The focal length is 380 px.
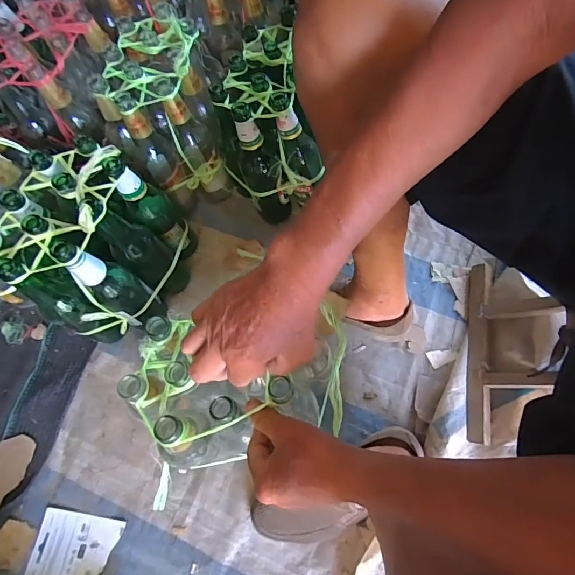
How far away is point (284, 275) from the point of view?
1.035 feet

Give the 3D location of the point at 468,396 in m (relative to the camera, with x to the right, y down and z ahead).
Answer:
(0.303, 0.178, 0.629)

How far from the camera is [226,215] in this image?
81.1 cm

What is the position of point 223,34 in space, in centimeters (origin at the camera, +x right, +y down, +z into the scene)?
(-12.5, -51.2, 73.4)

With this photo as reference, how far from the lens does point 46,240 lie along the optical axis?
21.54 inches

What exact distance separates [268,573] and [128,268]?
1.677ft

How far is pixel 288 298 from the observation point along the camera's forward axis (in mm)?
319

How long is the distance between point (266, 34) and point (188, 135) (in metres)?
0.22

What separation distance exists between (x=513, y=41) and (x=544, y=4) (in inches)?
0.93

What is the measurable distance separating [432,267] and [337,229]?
0.49m

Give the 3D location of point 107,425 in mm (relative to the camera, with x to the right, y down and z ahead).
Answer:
(-304, 231, 709)

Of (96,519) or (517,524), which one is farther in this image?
(96,519)

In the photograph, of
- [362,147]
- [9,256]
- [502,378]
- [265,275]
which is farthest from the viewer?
[502,378]

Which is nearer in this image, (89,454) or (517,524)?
(517,524)

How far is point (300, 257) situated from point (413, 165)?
0.370 feet

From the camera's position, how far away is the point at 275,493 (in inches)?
14.77

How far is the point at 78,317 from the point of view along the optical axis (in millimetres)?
632

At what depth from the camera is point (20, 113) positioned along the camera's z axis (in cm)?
73.8

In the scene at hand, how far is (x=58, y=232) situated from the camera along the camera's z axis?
1.788 feet

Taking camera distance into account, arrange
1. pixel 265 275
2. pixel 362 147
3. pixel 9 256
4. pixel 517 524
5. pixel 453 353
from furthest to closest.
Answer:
1. pixel 453 353
2. pixel 9 256
3. pixel 265 275
4. pixel 362 147
5. pixel 517 524

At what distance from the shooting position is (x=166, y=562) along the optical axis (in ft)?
2.10

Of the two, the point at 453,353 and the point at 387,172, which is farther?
the point at 453,353

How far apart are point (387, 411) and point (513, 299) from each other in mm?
287
